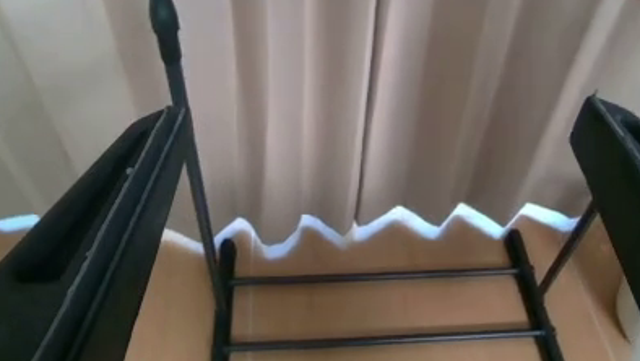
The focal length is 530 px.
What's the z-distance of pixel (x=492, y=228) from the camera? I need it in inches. Estimated at 58.7 in.
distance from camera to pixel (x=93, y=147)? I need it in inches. The depth is 46.3 in.
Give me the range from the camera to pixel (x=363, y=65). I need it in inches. 39.4 in.
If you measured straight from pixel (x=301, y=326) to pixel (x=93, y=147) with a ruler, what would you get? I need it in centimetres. Close to 62.6 cm.
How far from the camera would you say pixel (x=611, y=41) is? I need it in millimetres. It's roughly 1072 mm from the lens.
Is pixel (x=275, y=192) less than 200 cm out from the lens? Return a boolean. True
